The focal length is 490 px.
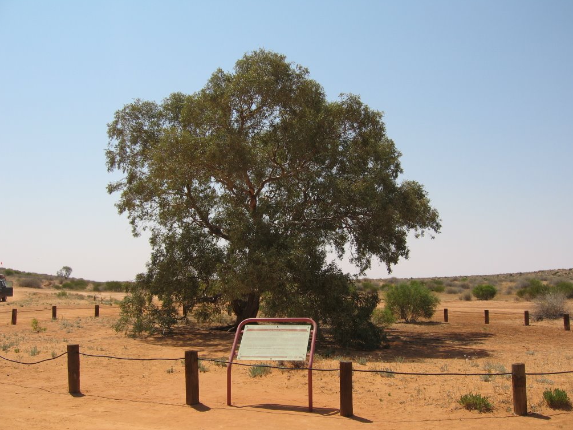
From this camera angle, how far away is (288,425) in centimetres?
761

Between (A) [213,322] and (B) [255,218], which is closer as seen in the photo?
(B) [255,218]

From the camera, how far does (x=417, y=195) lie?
60.9 ft

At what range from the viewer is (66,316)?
2888 cm

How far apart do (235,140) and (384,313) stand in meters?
12.5

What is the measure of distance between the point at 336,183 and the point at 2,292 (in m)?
36.7

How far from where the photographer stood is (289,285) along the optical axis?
634 inches

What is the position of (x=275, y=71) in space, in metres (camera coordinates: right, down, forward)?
(-0.42, -5.26, 17.78)

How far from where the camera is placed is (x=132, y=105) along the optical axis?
20983 mm

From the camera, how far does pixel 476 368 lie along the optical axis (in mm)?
11791

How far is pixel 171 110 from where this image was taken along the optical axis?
2063 cm

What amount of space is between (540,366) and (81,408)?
10677 millimetres

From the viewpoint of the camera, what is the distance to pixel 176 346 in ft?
55.6

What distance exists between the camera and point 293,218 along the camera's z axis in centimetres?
1825

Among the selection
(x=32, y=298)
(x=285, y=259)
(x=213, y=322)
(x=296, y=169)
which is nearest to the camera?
(x=285, y=259)

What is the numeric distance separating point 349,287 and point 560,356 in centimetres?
677

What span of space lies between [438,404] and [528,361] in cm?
614

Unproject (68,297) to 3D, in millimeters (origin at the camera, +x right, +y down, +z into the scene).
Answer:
(-21818, 8284, 48670)

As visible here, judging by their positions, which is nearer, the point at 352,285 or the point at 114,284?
the point at 352,285

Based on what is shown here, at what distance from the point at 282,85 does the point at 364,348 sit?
9819 millimetres

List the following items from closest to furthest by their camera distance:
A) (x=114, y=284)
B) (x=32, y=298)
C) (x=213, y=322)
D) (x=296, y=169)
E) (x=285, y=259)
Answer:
(x=285, y=259) < (x=296, y=169) < (x=213, y=322) < (x=32, y=298) < (x=114, y=284)

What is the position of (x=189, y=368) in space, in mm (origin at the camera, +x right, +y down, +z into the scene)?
(-1720, 2700, 8585)

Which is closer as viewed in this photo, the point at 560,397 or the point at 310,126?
the point at 560,397
